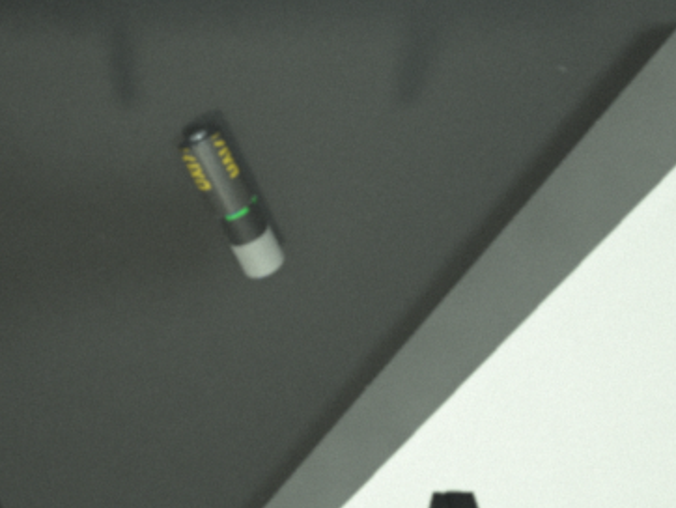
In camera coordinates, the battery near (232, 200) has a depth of 18cm.
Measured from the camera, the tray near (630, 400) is 26cm away.
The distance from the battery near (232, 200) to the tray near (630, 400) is 19cm.
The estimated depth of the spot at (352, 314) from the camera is 23cm.
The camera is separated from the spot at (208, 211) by 20cm.
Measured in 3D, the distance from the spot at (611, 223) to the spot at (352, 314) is 9cm.
